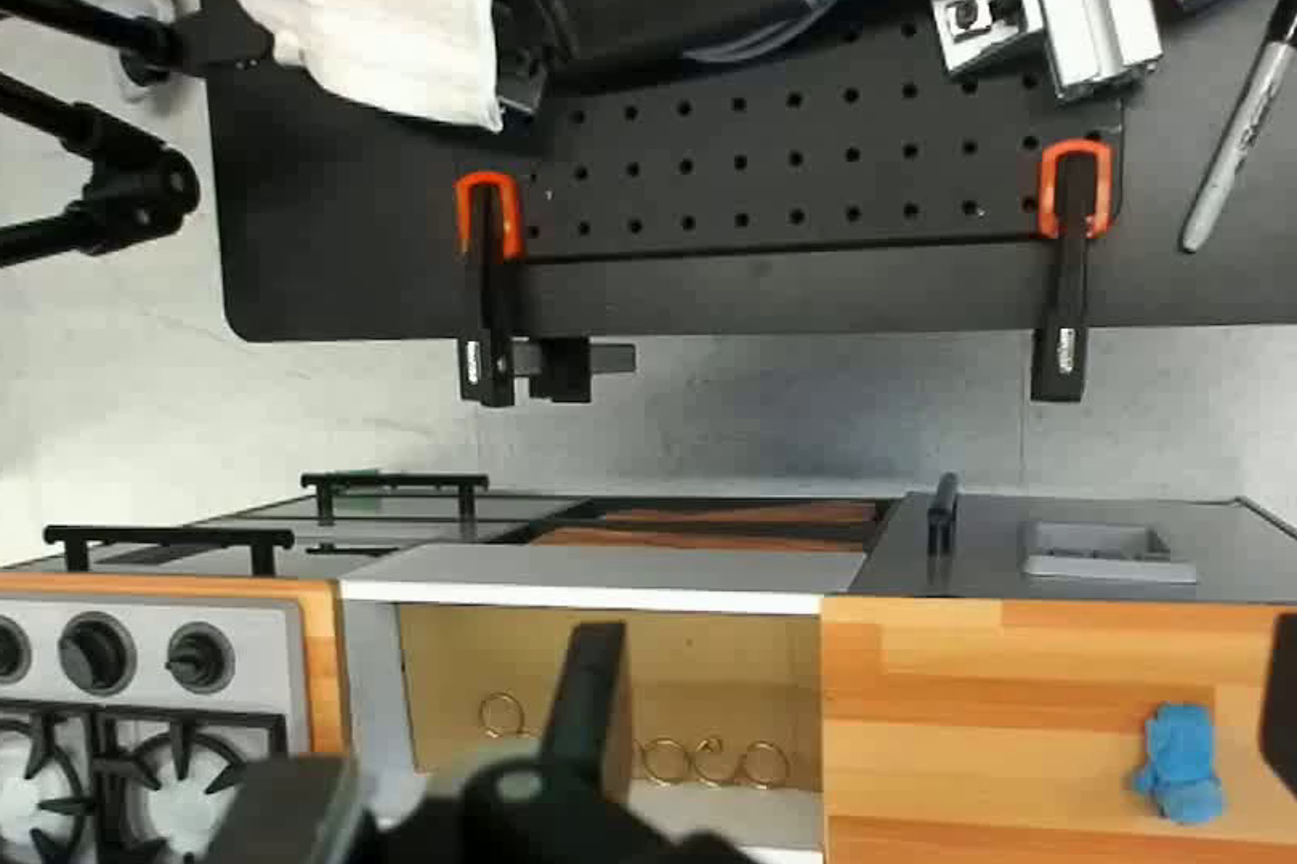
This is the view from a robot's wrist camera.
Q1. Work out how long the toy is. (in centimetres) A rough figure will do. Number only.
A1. 7

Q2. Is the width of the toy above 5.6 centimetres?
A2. no

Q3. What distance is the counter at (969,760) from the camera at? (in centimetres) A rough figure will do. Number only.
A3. 71

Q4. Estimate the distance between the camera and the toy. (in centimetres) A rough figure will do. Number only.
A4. 65

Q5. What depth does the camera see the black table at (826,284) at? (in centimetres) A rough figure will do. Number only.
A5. 71

